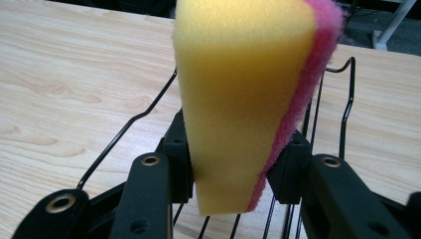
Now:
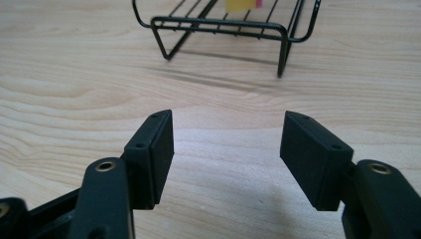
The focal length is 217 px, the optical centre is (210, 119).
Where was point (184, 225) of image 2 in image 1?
out of view
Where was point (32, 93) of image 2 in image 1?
out of view
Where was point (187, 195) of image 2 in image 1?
out of view
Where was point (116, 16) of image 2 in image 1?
[72, 113]
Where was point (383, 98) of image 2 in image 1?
out of view
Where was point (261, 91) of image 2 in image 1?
out of view
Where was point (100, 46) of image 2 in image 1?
[42, 175]
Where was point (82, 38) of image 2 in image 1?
[20, 150]
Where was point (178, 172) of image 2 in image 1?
out of view
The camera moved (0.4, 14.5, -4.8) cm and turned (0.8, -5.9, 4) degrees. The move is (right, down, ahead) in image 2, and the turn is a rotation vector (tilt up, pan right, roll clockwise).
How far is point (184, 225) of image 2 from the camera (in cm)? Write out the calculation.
In image 1: out of view, so can't triangulate
Estimated depth ~ 12.0 cm
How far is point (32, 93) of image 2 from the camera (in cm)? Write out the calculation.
In image 1: out of view, so can't triangulate
Estimated depth ~ 21.5 cm
